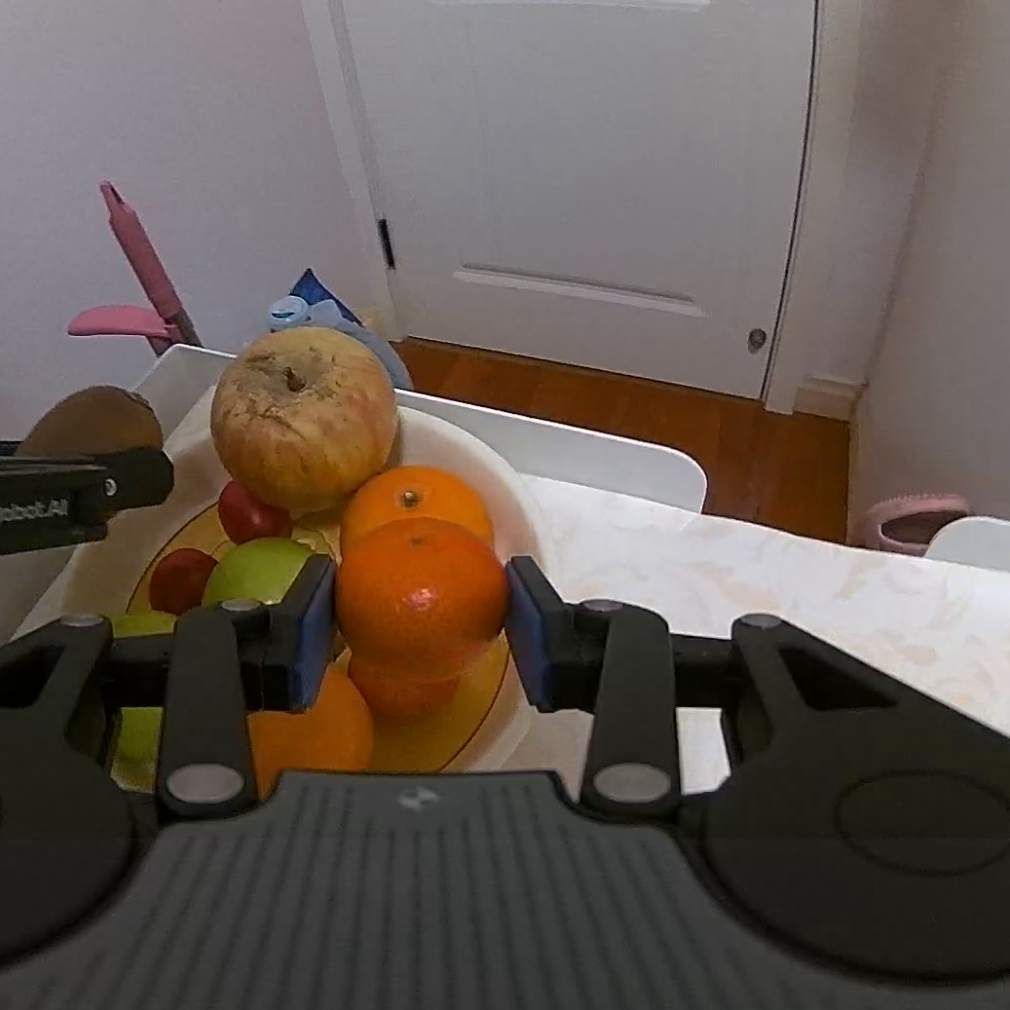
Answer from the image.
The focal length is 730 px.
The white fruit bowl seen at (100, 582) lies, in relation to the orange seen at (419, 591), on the left side of it in the image.
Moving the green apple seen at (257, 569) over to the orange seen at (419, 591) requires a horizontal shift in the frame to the right.
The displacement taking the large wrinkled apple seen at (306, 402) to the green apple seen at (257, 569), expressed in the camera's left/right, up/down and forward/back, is 1.5 cm to the left, 5.6 cm down and 1.7 cm back.
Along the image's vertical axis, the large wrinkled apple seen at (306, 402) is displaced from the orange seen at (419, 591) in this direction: up.
